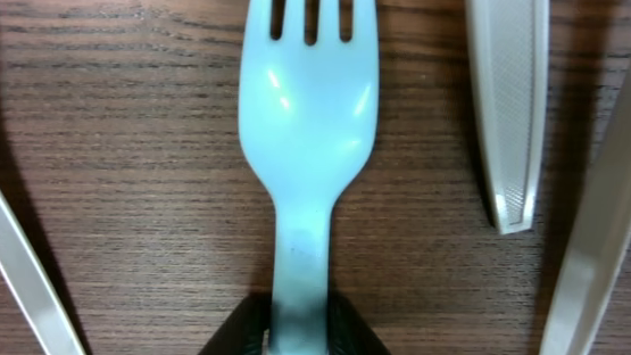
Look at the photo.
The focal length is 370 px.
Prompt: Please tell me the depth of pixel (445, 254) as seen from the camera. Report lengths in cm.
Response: Approximately 9 cm.

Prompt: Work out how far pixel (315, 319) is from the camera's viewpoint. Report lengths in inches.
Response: 4 in or so.

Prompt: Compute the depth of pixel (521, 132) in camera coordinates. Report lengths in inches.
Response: I'd estimate 3 in.

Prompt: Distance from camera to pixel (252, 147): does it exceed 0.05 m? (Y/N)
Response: Y

